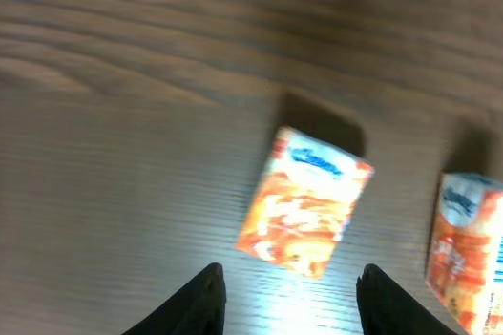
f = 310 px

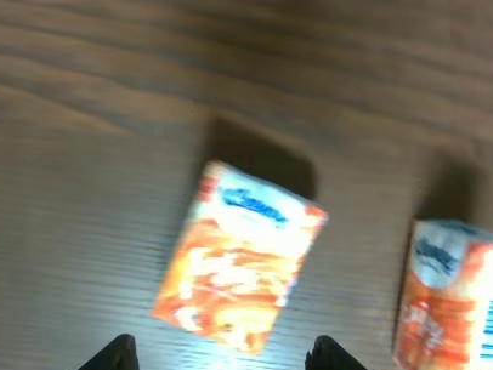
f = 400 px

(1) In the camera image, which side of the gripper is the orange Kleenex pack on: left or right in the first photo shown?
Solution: right
